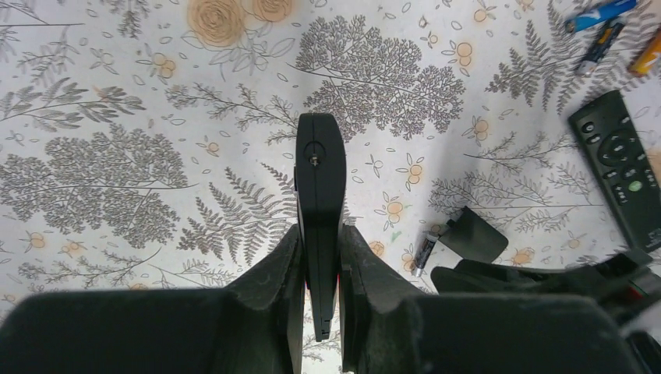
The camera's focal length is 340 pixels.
**gripper aperture needed for the remote control at pixel (319, 172), in mm? Roughly is fine. Reply in plain English.**
Roughly 11 millimetres.

